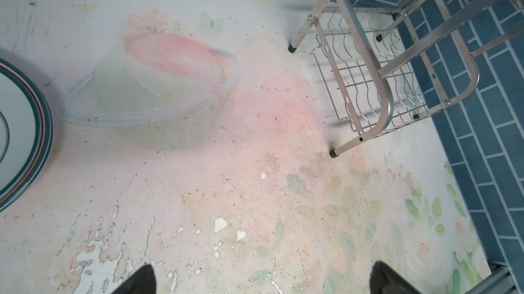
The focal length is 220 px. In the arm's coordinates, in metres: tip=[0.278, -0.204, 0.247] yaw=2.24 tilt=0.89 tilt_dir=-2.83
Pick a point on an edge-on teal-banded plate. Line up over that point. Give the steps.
Edge-on teal-banded plate: at (4, 114)
Where the gripper would land: (193, 239)
Offset right in the image: about -0.229 m
Offset up in the image: about 0.133 m
Image right, in the arm's axes = (cos(yaw), sin(yaw)) = (cos(2.24), sin(2.24)) = (-0.620, 0.784)
Image up, in the arm's axes = (-sin(yaw), cos(yaw)) = (-0.784, -0.620)
Move = offset right * image right + offset up * image up = -0.229 * (-0.620, 0.784) + 0.133 * (-0.784, -0.620) = (0.038, -0.262) m
Goal = tip + move = (0.278, -0.204) + (0.038, -0.262) = (0.316, -0.466) m
Distance to move = sqrt(0.038^2 + (-0.262)^2) = 0.265 m
Lined up already (within 0.02 m)? 0.265 >= 0.02, so no
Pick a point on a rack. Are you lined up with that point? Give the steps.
Rack: at (375, 77)
Where the gripper would land: (193, 239)
Offset right in the image: about 0.207 m
Offset up in the image: about 0.200 m
Image right, in the arm's axes = (cos(yaw), sin(yaw)) = (cos(2.24), sin(2.24)) = (-0.620, 0.784)
Image up, in the arm's axes = (-sin(yaw), cos(yaw)) = (-0.784, -0.620)
Move = offset right * image right + offset up * image up = 0.207 * (-0.620, 0.784) + 0.200 * (-0.784, -0.620) = (-0.285, 0.038) m
Goal = tip + move = (0.278, -0.204) + (-0.285, 0.038) = (-0.007, -0.166) m
Distance to move = sqrt((-0.285)^2 + 0.038^2) = 0.288 m
Lined up (within 0.02 m)? 0.288 >= 0.02, so no
